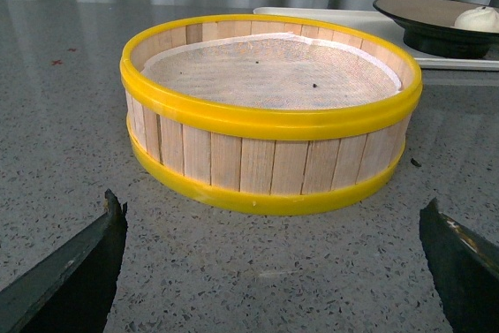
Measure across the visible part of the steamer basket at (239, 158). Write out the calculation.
Physical span ≈ 17.7 cm
Edges: (128, 105), (407, 124)
Span in pixels = √((407 - 128)² + (124 - 105)²) = 280 px
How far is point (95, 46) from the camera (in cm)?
46.7
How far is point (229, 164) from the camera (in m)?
0.196
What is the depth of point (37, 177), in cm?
23.1
